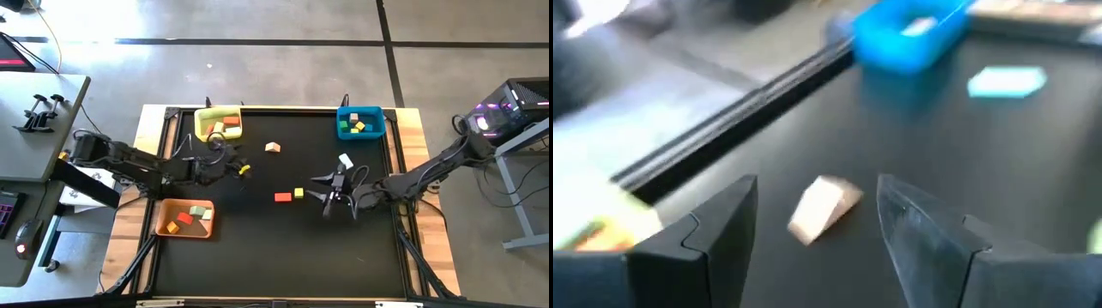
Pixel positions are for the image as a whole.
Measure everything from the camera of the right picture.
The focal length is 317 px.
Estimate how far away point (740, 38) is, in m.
3.249
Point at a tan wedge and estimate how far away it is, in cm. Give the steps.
Position in the image: (823, 208)
Opposite edges: (804, 190), (836, 221)
Apparent size = √((836 - 804)² + (221 - 190)²) = 45 px
Real size ≈ 4.0 cm
Depth = focal length · real size / apparent size = 317 · 4.0 / 45 = 28.2 cm
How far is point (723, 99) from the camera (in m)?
2.263
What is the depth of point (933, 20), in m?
0.563
